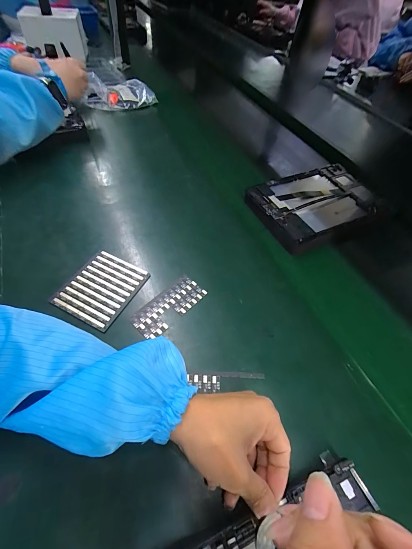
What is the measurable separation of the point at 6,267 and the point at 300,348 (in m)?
0.416

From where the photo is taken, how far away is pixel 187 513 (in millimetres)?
217

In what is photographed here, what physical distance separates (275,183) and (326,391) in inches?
14.34

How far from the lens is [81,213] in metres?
0.429

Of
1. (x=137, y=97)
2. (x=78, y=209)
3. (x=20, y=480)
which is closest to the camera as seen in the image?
(x=20, y=480)

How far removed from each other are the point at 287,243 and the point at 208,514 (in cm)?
34.7

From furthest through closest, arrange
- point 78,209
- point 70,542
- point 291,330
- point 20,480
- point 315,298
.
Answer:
point 78,209 > point 315,298 > point 291,330 > point 20,480 > point 70,542

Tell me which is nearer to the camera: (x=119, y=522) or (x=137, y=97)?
(x=119, y=522)

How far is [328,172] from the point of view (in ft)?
1.715

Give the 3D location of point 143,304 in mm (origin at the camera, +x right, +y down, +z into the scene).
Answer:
(-82, 40, 330)

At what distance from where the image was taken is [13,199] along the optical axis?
0.427 metres

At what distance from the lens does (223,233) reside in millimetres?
419

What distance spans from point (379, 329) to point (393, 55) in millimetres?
1355

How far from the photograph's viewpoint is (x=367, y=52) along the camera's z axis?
4.287 ft

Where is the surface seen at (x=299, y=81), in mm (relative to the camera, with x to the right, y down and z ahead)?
(386, -793, 1054)

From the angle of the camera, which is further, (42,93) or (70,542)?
(42,93)

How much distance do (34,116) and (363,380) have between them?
644 mm

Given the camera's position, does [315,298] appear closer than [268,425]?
No

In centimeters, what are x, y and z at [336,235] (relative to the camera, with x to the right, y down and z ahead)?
(22.1, -6.5, 42.6)

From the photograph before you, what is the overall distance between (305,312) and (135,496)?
11.10 inches

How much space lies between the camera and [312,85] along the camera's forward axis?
1.048 metres

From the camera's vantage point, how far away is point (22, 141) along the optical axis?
457 mm

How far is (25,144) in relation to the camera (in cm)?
46.5
